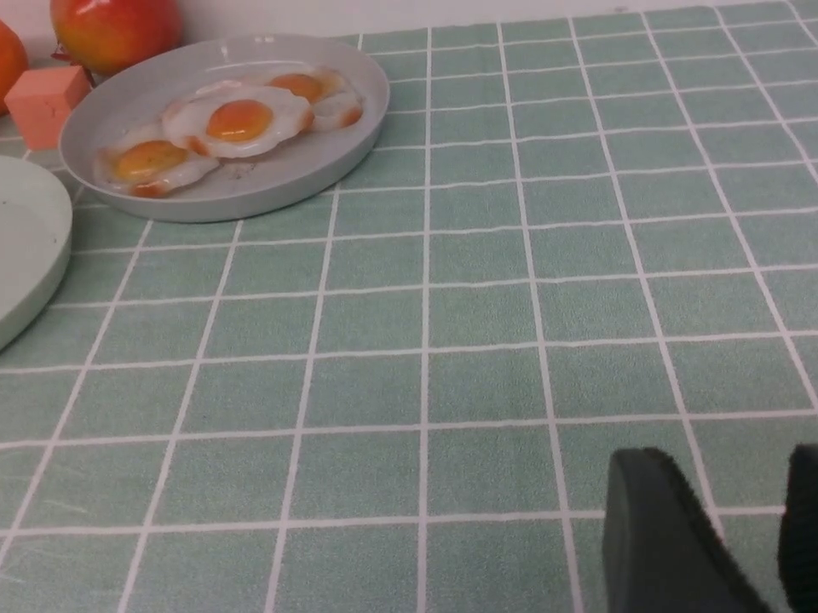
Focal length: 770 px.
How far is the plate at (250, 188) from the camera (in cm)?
42.3
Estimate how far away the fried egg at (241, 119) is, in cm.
46.1
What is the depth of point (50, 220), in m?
0.394
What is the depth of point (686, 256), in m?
0.341
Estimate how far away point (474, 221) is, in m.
0.375
